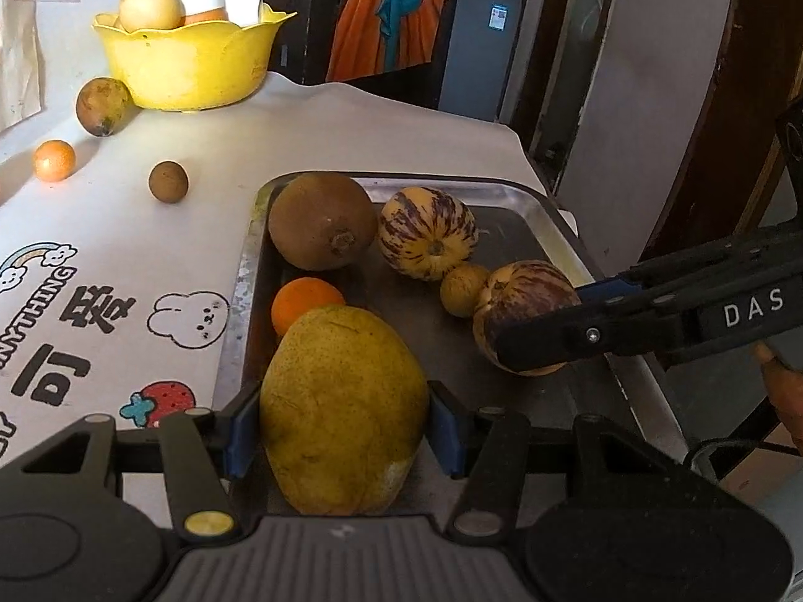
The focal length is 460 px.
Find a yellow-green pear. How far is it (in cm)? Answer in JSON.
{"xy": [343, 409], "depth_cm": 11.8}
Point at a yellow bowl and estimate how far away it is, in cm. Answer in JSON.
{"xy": [190, 62], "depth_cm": 36.4}
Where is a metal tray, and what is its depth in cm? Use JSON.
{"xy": [551, 218], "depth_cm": 28.6}
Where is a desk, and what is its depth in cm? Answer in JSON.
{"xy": [370, 128], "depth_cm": 43.7}
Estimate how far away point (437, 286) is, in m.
0.245
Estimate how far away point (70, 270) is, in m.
0.225
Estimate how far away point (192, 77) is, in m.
0.378
